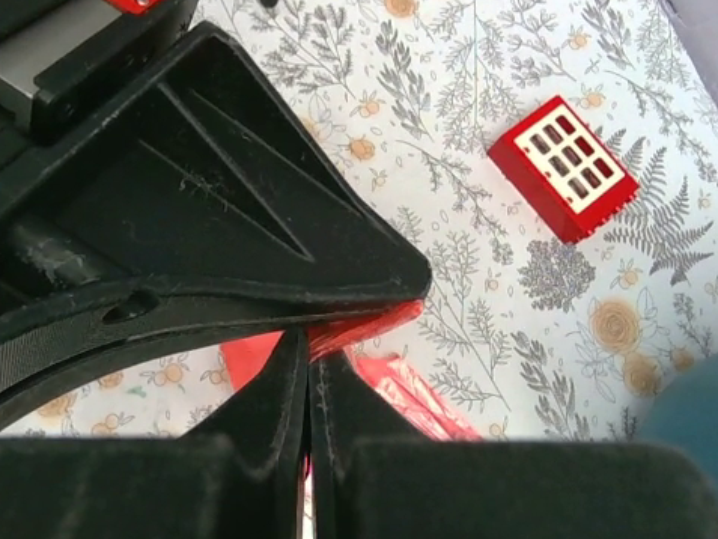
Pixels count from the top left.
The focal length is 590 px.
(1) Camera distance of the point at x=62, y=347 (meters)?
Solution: About 0.091 m.
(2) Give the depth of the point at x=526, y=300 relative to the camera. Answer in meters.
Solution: It's about 0.462 m away.
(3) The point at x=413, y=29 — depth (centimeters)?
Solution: I'd say 50.3 cm.
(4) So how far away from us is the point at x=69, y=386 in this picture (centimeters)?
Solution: I'd estimate 11.4 cm.
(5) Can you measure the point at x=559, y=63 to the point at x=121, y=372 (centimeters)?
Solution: Looks like 43.6 cm.
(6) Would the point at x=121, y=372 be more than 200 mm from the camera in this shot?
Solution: Yes.
